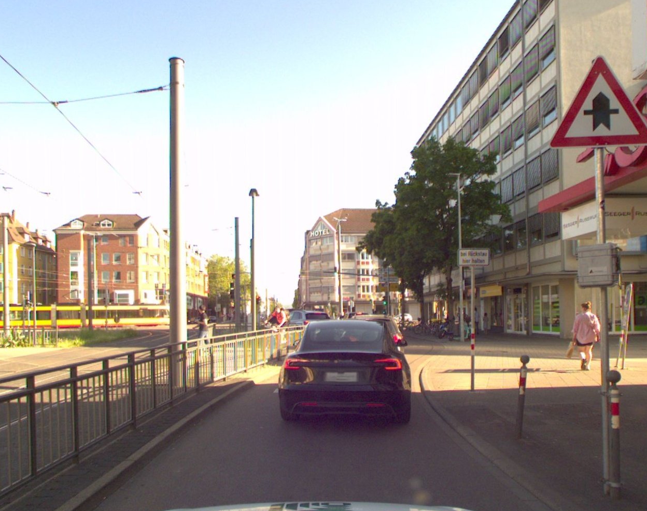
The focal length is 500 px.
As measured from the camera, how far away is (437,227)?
30294 mm

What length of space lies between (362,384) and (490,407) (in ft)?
8.37

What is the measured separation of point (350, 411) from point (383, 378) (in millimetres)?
606

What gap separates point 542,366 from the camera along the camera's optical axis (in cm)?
1339

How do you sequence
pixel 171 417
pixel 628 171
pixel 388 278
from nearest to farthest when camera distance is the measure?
pixel 171 417
pixel 628 171
pixel 388 278

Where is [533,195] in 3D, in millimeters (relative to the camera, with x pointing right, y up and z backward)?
(11860, 3215, -29676)

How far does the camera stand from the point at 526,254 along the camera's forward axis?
3030cm

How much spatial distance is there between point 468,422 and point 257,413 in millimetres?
3075

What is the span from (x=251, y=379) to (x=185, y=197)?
3.98 metres

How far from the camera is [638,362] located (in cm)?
1498

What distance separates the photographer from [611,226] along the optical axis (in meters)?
8.42

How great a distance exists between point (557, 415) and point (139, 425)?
568cm

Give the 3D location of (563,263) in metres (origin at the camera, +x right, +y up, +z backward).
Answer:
(12.13, -0.51, -26.18)

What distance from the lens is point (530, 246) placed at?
97.7 feet

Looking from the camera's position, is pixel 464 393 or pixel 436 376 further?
pixel 436 376

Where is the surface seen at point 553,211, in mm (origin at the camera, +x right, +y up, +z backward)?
(4347, 786, -9910)

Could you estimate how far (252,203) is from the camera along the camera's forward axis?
1314 cm

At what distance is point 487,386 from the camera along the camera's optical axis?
984cm

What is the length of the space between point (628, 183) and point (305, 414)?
596 centimetres

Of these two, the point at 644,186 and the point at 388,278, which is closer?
the point at 644,186

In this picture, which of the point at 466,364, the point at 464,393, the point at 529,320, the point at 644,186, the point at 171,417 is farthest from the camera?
the point at 529,320

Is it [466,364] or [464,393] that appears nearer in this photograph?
[464,393]

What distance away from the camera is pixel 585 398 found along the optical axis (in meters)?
8.24
